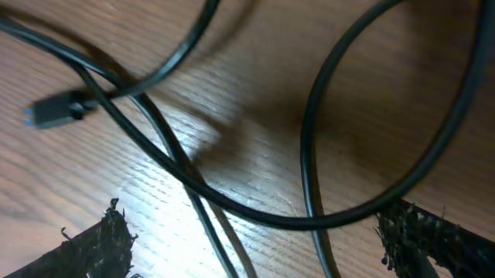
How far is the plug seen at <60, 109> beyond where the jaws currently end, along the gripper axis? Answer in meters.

About 0.05 m, forward only.

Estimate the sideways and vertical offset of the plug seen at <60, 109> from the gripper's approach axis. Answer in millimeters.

Move the gripper 91 mm to the left and 33 mm up.

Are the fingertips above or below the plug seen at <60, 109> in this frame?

In the frame, the fingertips are below the plug seen at <60, 109>.

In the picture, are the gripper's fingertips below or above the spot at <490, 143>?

In the picture, the gripper's fingertips are below the spot at <490, 143>.

